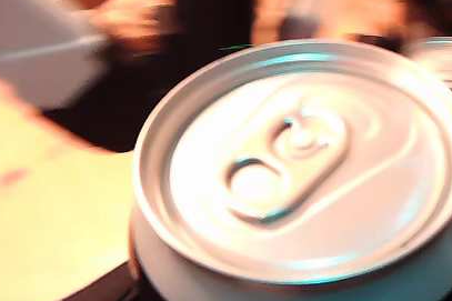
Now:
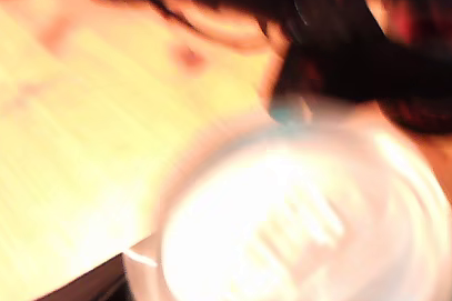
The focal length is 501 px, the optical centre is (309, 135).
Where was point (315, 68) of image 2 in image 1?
hidden
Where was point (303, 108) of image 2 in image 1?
hidden
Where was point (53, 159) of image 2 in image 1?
[86, 202]
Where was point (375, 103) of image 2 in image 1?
hidden
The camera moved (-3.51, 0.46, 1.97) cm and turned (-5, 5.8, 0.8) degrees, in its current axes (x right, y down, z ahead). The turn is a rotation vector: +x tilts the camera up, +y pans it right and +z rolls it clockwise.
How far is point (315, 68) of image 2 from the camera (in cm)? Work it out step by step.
Same point in image 1: hidden, so can't triangulate
Depth by eye ≈ 21.1 cm
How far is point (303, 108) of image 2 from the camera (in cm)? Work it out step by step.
Same point in image 1: hidden, so can't triangulate
Depth by eye ≈ 21.5 cm
